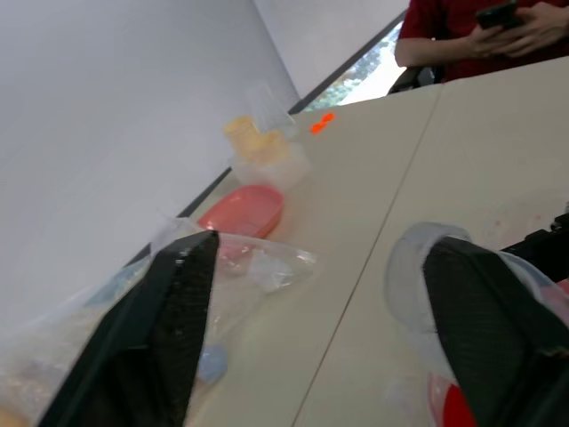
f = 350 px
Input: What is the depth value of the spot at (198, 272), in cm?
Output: 8.3
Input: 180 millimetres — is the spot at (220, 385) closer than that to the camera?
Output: no
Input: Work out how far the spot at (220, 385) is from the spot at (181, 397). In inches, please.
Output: 11.5
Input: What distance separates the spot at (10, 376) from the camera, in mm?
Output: 343
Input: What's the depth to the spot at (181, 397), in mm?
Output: 70
